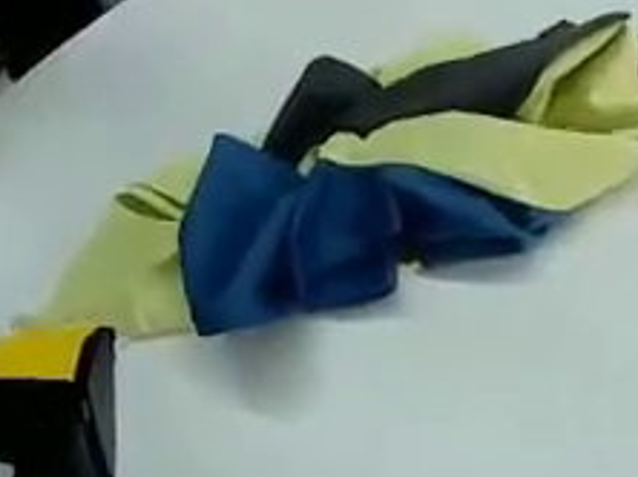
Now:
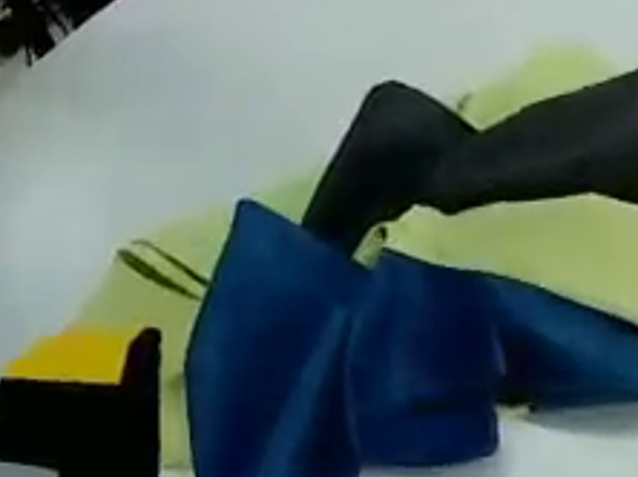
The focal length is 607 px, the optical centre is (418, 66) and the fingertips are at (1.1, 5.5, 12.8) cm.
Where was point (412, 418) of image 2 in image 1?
[338, 273]
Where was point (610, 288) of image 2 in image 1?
[469, 167]
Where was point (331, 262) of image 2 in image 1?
[282, 173]
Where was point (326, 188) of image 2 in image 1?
[278, 125]
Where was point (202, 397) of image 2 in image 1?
[192, 252]
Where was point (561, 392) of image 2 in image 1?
[436, 240]
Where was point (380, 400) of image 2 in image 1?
[316, 260]
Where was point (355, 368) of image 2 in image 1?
[299, 239]
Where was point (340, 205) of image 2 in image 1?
[288, 135]
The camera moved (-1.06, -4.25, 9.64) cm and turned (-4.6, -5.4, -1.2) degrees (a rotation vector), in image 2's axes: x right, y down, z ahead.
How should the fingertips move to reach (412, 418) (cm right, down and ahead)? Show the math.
Match in image 1: (338, 273)
Lens distortion: too large to triangulate
Depth ≈ 17.2 cm
Right of the camera ≈ -0.2 cm
Down from the camera ≈ 11.3 cm
Offset = (right, down, depth) − fingertips = (-0.2, 11.3, 17.2) − (1.1, 5.5, 12.8) = (-1.3, 5.8, 4.4) cm
Would closing now pinch that exact spot? no
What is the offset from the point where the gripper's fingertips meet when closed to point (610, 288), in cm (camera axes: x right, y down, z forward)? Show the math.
Match in image 1: (469, 167)
Lens distortion: too large to triangulate
Depth ≈ 16.5 cm
Right of the camera ≈ 5.7 cm
Down from the camera ≈ 6.6 cm
Offset = (right, down, depth) − fingertips = (5.7, 6.6, 16.5) − (1.1, 5.5, 12.8) = (4.6, 1.1, 3.7) cm
Would closing now pinch that exact spot? no
